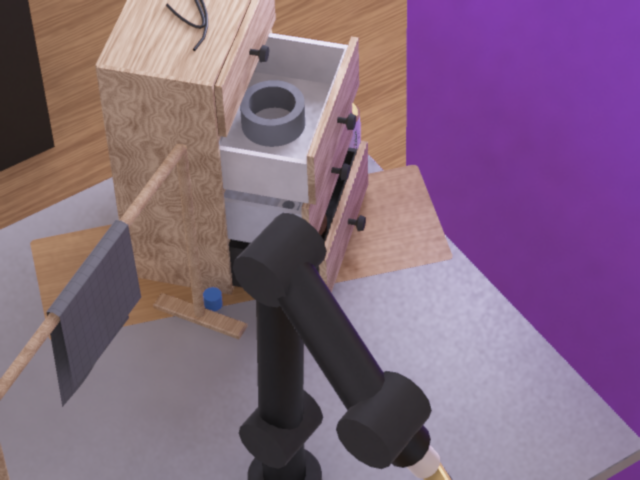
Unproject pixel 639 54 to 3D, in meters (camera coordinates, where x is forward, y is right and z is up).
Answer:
(3.061, 0.491, 0.285)

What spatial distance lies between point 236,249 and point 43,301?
0.340 m

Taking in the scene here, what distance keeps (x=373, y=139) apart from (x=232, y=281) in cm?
141.1

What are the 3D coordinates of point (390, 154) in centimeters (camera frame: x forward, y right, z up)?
(461.7, 16.3, 19.8)

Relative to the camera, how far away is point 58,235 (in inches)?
134.09

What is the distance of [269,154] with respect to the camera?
3059mm

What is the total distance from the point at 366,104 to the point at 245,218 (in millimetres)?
1600

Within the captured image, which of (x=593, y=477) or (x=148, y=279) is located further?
(x=148, y=279)

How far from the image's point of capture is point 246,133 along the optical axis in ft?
10.494

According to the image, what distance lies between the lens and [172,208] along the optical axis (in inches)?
125.25

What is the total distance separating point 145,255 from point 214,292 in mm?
130

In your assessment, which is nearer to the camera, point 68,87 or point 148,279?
point 148,279

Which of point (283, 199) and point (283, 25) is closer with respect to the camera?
point (283, 199)

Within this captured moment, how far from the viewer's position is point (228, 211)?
124.88 inches

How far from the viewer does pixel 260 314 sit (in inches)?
106.15

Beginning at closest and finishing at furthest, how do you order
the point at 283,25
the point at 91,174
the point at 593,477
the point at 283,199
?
the point at 593,477 → the point at 283,199 → the point at 91,174 → the point at 283,25

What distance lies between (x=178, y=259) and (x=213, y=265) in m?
0.060

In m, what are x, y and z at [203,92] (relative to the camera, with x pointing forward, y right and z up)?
(2.966, -0.174, 0.220)

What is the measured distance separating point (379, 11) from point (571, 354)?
149.8 cm

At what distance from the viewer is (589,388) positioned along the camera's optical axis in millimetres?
3153

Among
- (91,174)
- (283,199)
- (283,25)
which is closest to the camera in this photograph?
(283,199)

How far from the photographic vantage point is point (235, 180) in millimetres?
3113

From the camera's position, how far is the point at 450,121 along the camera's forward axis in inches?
146.78
